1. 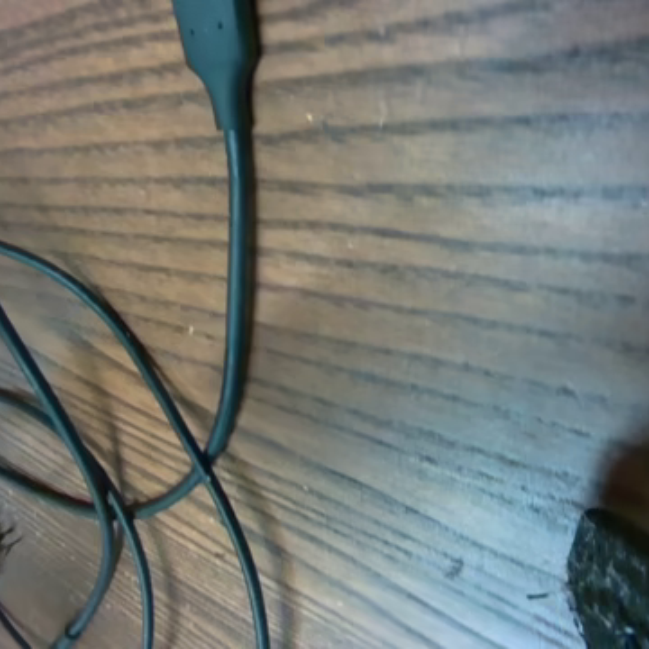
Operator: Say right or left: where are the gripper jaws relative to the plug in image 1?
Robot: right
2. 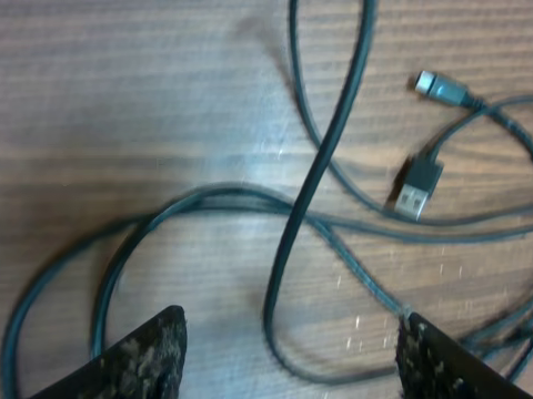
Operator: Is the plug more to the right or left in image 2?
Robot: right
